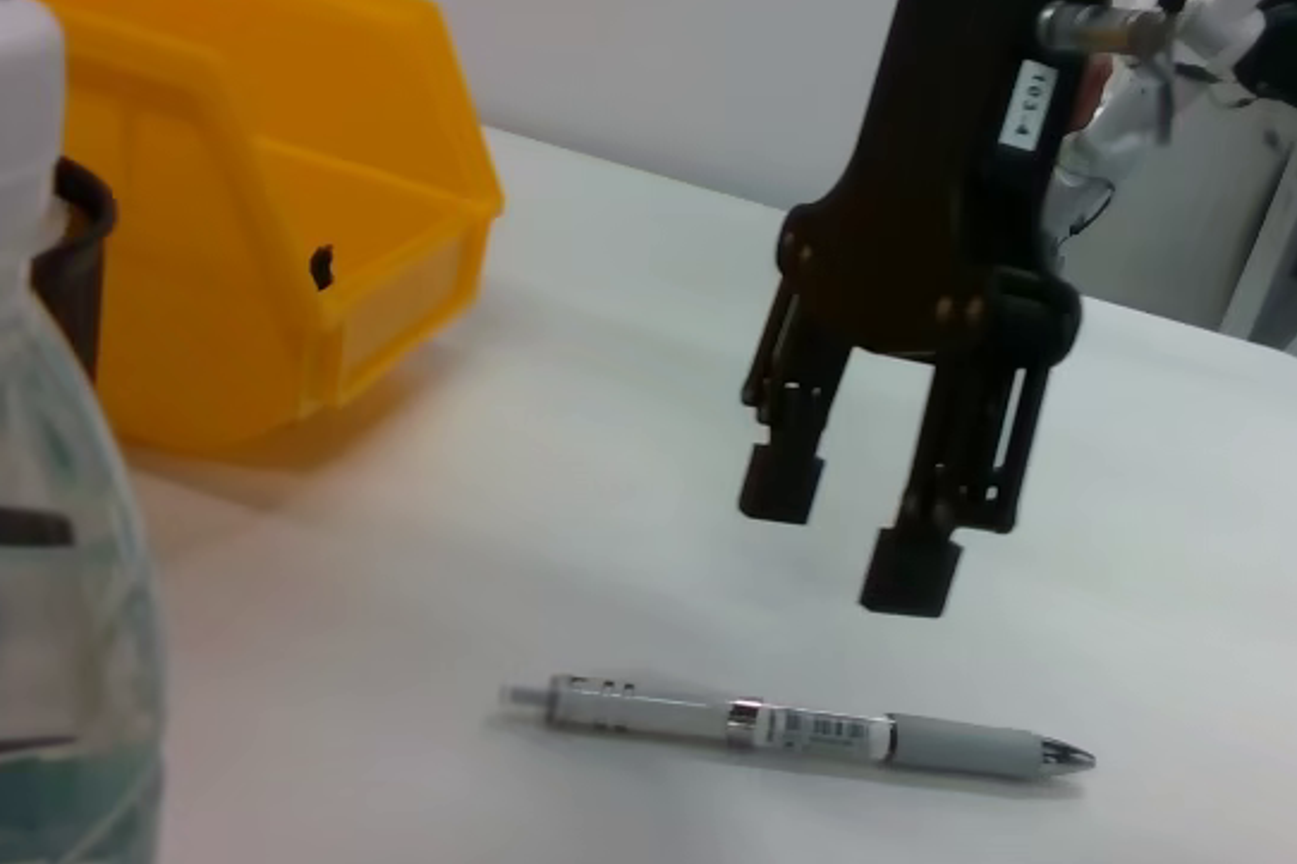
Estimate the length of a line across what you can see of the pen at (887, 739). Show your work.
Actual size ≈ 14.8 cm
Edges: (503, 695), (1095, 763)
Apparent size = √((1095 - 503)² + (763 - 695)²) = 596 px
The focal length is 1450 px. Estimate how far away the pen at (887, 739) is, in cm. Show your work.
Distance = focal length · actual size / apparent size = 1450 · 14.8 / 596 = 36.0 cm
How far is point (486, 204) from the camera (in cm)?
49.1
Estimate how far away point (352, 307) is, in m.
0.40
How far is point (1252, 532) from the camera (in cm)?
54.0
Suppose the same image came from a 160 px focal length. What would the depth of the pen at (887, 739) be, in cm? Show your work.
Distance = focal length · actual size / apparent size = 160 · 14.8 / 596 = 4.0 cm
